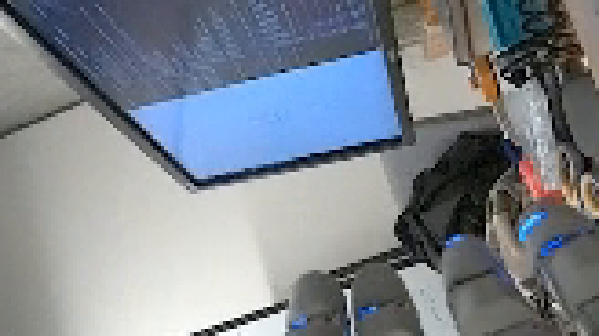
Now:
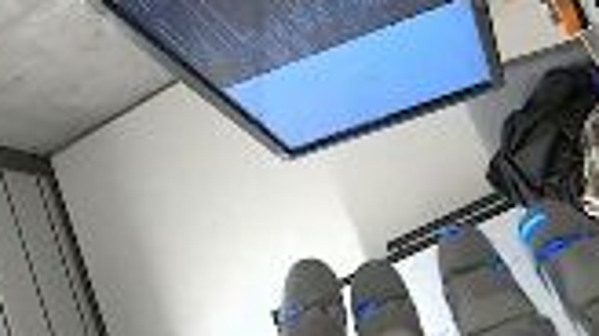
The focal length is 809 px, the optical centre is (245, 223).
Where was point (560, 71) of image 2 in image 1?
[472, 135]
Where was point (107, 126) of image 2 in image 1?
[20, 132]
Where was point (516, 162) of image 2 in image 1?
[423, 220]
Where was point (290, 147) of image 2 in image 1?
[196, 179]
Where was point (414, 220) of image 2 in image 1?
[322, 265]
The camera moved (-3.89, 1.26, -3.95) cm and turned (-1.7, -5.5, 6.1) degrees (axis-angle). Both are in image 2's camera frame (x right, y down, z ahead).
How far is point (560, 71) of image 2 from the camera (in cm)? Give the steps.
Match in image 1: (472, 135)
Lens distortion: small, but non-square pixels can throw off triangulation
Estimated depth ≈ 155.5 cm
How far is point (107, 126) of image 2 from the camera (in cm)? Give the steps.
Match in image 1: (20, 132)
Lens distortion: small, but non-square pixels can throw off triangulation
Estimated depth ≈ 277.7 cm
